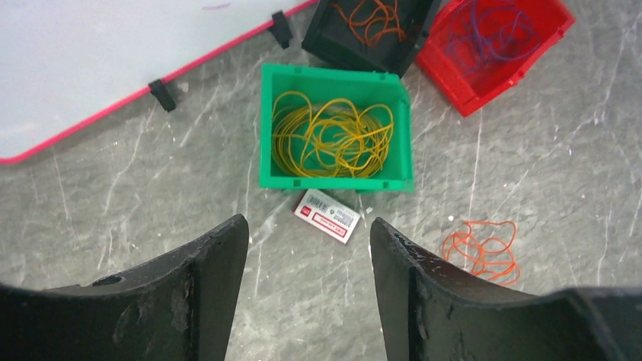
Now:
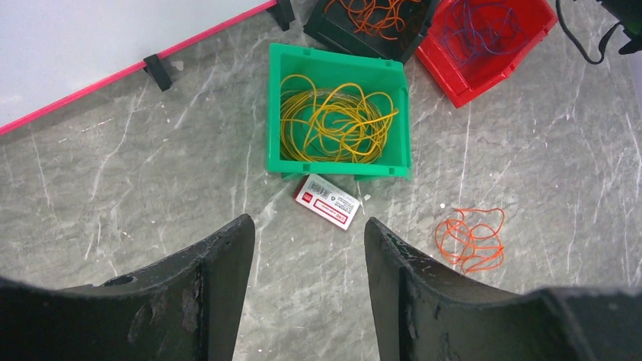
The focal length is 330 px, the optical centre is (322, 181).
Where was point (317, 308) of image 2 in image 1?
[317, 321]
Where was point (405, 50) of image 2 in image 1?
[402, 62]
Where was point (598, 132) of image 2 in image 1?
[634, 137]
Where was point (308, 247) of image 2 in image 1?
[308, 259]
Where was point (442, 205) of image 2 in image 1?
[451, 217]
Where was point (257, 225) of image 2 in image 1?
[258, 238]
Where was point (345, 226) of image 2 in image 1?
[344, 240]
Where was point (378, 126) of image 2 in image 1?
[379, 139]
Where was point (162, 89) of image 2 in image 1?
[167, 110]
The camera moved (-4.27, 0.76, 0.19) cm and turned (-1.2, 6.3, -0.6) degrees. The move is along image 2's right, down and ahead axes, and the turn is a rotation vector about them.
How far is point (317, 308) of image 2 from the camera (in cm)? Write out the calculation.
In image 1: (317, 321)
Lens distortion: small
Without the rotation = (317, 321) rotated by (1.2, -6.3, 0.6) degrees = (279, 314)
Parallax in x = 279 − 317 = -38 px
Pixels from centre = 279 − 322 = -43 px
Depth = (focal length × move right − pixels from centre × move ahead) / parallax = (330 × (-4.27) − (-43) × 0.19) / (-38) = (-1409.1 − (-8.17)) / (-38) = -1400.93 / (-38) = 36.9 cm
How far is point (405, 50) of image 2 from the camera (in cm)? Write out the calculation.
In image 1: (402, 62)
Lens distortion: small
Without the rotation = (402, 62) rotated by (1.2, -6.3, 0.6) degrees = (366, 57)
Parallax in x = 366 − 405 = -39 px
Pixels from centre = 366 − 322 = 44 px
Depth = (focal length × move right − pixels from centre × move ahead) / parallax = (330 × (-4.27) − 44 × 0.19) / (-39) = (-1409.1 − 8.36) / (-39) = -1417.46 / (-39) = 36.3 cm
